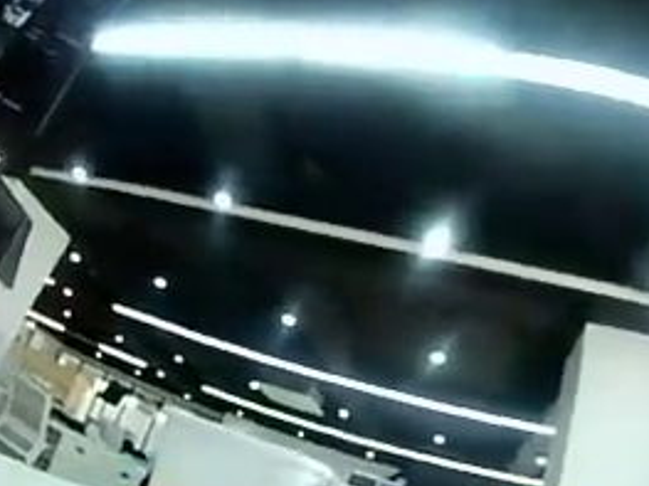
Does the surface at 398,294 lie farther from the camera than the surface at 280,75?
Yes
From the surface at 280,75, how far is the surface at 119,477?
2.59 m
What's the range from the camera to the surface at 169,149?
3.86 m
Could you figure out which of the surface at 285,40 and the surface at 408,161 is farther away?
The surface at 408,161
